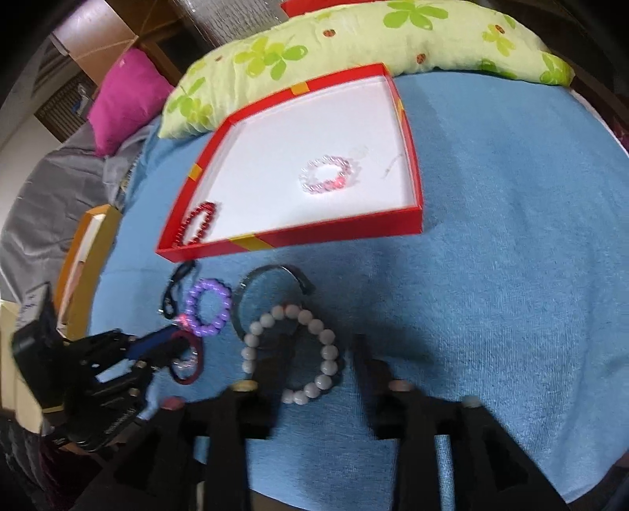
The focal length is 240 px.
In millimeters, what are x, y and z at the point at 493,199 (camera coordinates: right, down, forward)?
(129, -57, 138)

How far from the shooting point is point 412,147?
14.3cm

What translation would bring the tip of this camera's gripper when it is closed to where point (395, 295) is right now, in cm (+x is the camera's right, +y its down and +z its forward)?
(4.5, -2.5, 1.3)

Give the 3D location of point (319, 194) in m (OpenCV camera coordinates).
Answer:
(0.000, -0.068, 0.193)

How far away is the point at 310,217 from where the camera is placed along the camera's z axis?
0.613 feet

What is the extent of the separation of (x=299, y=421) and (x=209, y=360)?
9.3 cm

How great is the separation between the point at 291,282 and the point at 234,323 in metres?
0.056

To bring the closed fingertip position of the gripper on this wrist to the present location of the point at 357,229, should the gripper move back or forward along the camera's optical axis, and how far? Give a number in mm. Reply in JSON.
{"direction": "forward", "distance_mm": 24}

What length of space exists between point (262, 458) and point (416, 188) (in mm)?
213

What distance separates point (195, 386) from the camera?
176mm

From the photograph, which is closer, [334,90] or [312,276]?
[312,276]

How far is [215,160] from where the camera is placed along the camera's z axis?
0.998 ft

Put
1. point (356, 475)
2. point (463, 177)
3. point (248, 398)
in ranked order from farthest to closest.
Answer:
1. point (463, 177)
2. point (356, 475)
3. point (248, 398)

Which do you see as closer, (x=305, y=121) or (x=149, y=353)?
(x=149, y=353)

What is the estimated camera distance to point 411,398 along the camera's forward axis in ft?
0.233

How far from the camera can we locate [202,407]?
6.9cm

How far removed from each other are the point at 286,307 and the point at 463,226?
0.438ft

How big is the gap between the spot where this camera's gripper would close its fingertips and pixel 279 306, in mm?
48

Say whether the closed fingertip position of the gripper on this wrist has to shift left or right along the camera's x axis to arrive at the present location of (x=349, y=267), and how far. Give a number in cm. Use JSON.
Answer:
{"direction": "right", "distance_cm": 1.9}

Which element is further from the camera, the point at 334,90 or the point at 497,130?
the point at 334,90

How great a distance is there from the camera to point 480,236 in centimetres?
13.3

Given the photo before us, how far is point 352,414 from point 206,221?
0.742ft

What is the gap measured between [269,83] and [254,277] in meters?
0.340

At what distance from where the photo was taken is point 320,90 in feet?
0.890

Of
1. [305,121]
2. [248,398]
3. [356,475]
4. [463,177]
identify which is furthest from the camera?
[305,121]

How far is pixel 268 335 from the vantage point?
164mm

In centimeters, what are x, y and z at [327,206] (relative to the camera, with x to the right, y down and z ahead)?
(0.6, -5.5, 18.5)
